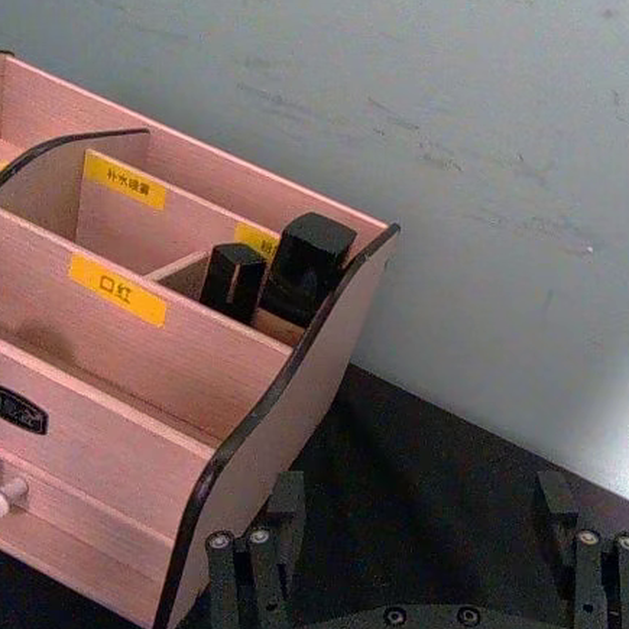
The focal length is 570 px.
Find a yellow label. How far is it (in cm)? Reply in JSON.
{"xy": [86, 272], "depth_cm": 25.2}
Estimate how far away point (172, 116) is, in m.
0.431
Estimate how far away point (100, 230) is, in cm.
31.6
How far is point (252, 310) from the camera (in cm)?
27.8
